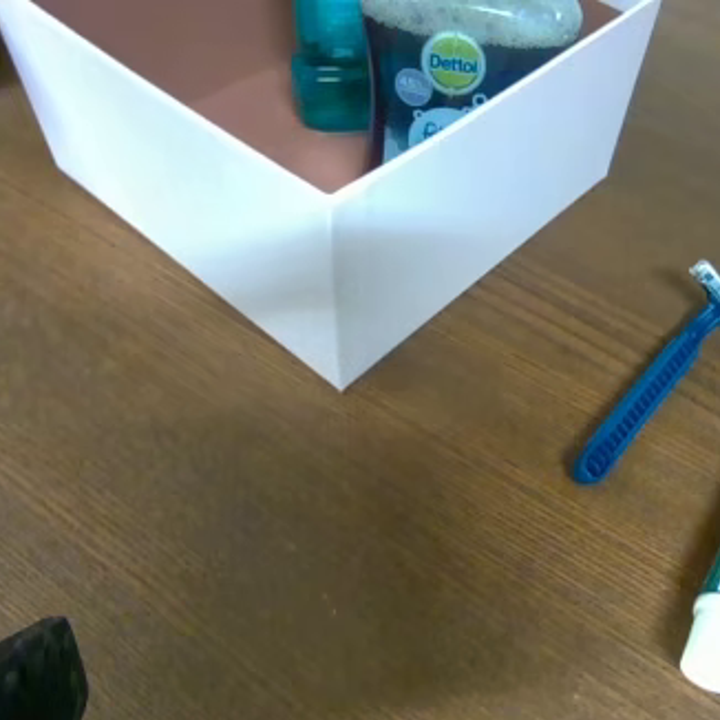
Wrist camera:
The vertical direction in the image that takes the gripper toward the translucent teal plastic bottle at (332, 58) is up.
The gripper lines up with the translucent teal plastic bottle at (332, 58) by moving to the left.
